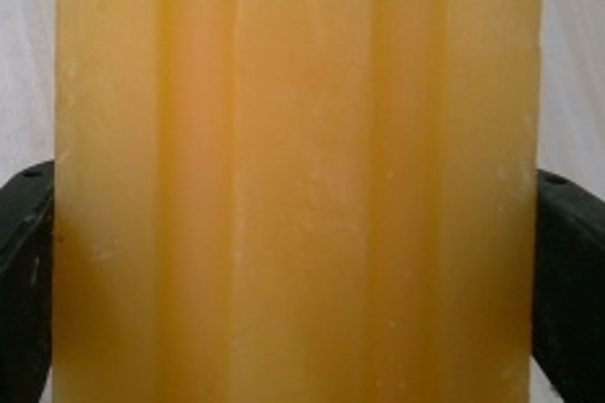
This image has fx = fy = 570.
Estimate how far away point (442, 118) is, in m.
0.077
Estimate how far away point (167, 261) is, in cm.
7.8
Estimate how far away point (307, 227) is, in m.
0.076
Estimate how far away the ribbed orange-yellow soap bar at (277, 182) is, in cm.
8.0
